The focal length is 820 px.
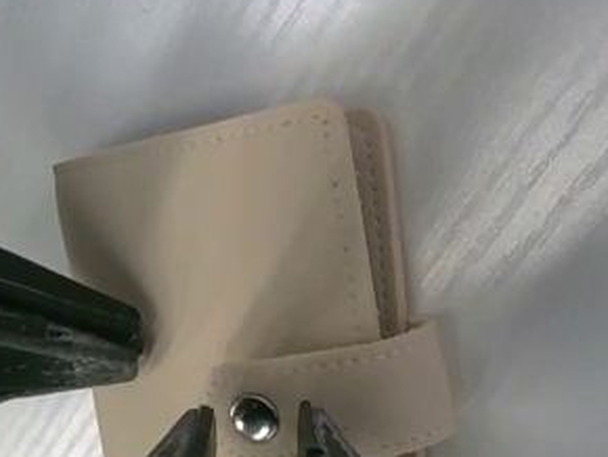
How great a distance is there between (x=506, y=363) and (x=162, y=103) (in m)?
0.092

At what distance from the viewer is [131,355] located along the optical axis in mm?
170

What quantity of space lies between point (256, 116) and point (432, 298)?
0.158 ft

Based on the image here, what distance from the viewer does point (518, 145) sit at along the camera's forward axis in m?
0.148

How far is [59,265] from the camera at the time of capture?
0.667 feet

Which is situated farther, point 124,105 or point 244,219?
point 124,105

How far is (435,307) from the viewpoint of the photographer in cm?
15.8

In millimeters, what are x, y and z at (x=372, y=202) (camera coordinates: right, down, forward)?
(13, -5, 156)

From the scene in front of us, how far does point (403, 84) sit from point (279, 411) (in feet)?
0.216

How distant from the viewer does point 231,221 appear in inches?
6.36

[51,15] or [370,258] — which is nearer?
[370,258]

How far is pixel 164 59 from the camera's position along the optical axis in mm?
182

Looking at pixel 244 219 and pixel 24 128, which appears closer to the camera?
pixel 244 219

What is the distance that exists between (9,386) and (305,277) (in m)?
0.066

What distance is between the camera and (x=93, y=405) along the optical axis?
203 mm

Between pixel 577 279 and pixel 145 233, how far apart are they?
0.086 m

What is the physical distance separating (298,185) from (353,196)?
1.1cm

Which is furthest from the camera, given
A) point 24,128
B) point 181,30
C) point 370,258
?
point 24,128

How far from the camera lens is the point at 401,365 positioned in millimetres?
147

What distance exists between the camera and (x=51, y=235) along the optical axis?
0.668ft

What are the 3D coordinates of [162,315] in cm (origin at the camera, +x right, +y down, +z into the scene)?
(-3.0, 1.9, 17.3)

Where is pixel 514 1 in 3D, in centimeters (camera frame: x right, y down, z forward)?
(3.6, -3.9, 14.6)

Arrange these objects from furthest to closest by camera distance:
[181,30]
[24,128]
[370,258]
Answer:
[24,128]
[181,30]
[370,258]
